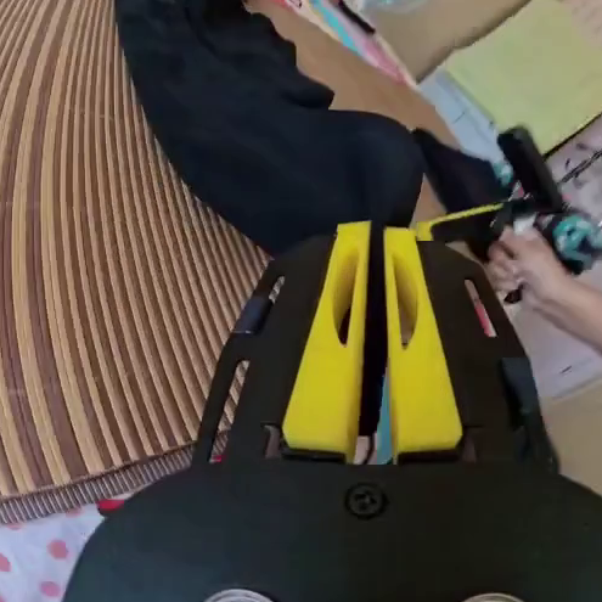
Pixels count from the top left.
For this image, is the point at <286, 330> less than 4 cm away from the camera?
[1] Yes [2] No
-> [2] No
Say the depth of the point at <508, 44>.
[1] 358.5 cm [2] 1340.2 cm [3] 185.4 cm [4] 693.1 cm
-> [3] 185.4 cm
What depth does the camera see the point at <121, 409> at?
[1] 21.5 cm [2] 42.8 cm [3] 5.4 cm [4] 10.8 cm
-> [1] 21.5 cm
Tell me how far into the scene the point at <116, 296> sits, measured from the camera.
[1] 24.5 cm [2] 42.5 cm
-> [1] 24.5 cm
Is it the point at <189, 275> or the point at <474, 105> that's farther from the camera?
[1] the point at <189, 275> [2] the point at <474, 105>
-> [2] the point at <474, 105>
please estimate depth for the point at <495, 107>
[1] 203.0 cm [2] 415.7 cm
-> [1] 203.0 cm
